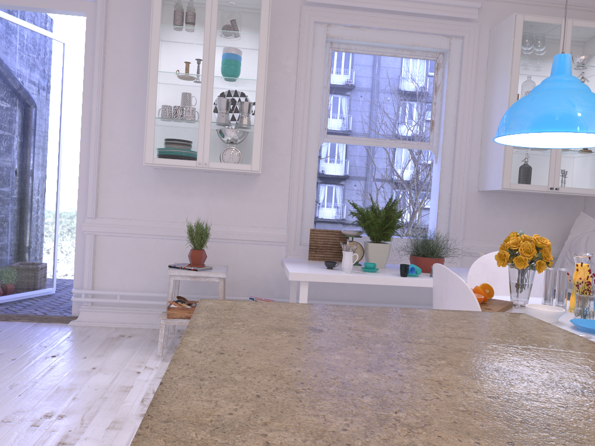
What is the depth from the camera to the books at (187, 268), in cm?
360.4
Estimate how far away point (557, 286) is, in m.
2.284
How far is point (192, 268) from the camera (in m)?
3.601
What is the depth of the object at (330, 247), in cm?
384.3
